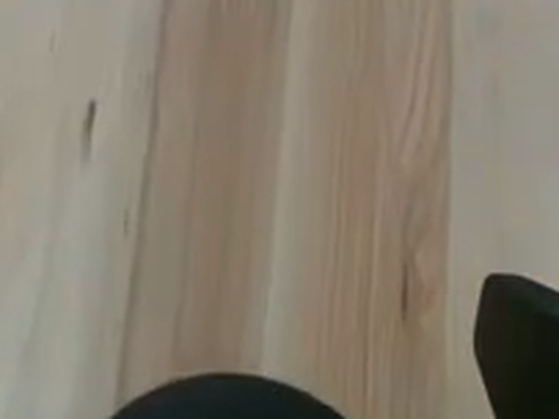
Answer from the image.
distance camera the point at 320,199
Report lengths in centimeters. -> Roughly 23.2 cm from the viewpoint.
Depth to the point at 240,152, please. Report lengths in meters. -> Maybe 0.233 m.
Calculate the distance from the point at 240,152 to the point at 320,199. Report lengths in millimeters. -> My estimate is 24 mm.
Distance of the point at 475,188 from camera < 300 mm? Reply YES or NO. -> YES
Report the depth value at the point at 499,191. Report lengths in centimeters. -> 23.8 cm, roughly.
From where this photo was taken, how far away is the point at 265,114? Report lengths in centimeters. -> It's roughly 23.6 cm from the lens.
